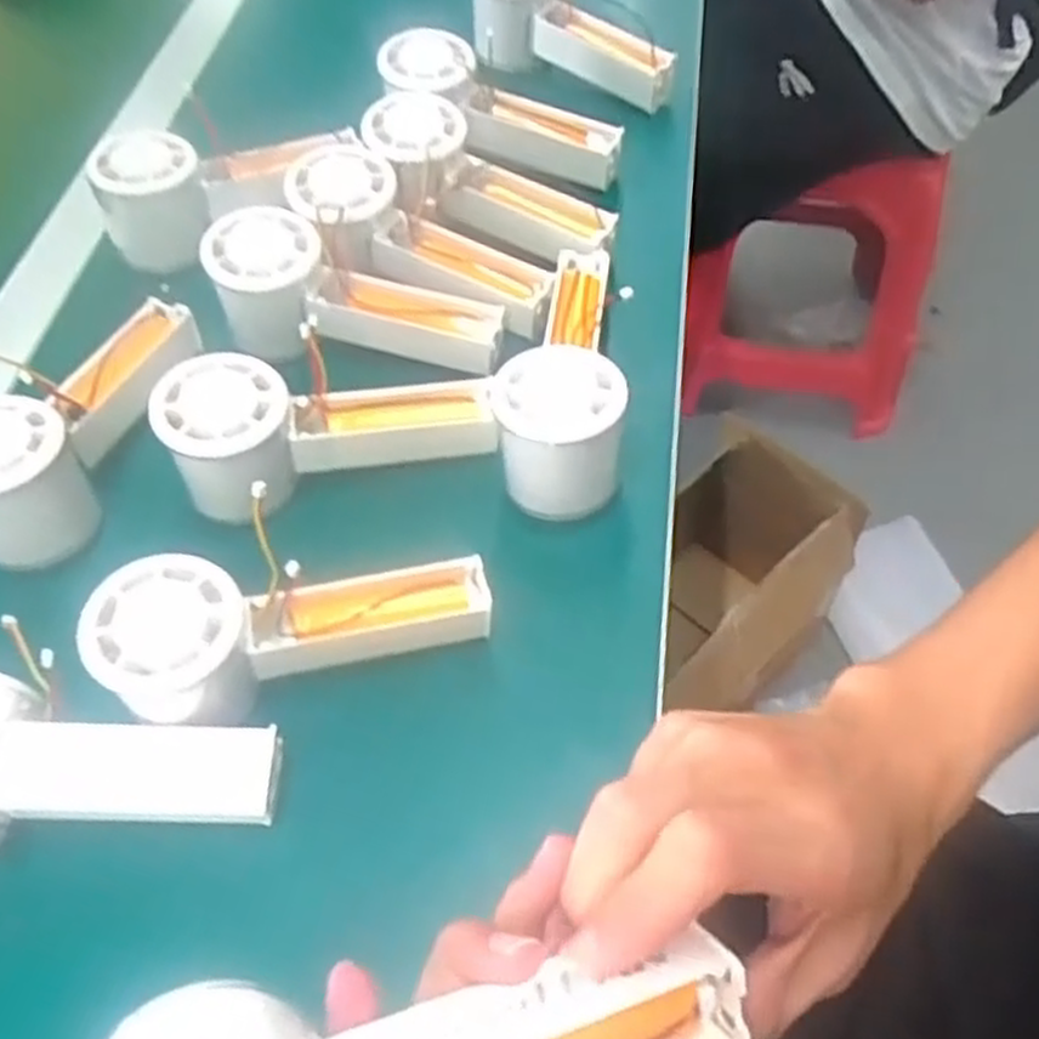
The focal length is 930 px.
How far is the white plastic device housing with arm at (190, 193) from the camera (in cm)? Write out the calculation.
Opposite edges: (97, 145), (359, 143)
Actual size ≈ 15.1 cm
Size in the image = √((359 − 97)² + (145 − 143)²) = 262 px
Distance from the camera = focal length × actual size ÷ size in the image = 930 × 15.1 ÷ 262 = 53.6 cm
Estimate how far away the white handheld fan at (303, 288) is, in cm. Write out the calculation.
Opposite edges: (201, 239), (490, 372)
Actual size ≈ 16.2 cm
Size in the image = √((490 − 201)² + (372 − 239)²) = 318 px
Distance from the camera = focal length × actual size ÷ size in the image = 930 × 16.2 ÷ 318 = 47.4 cm
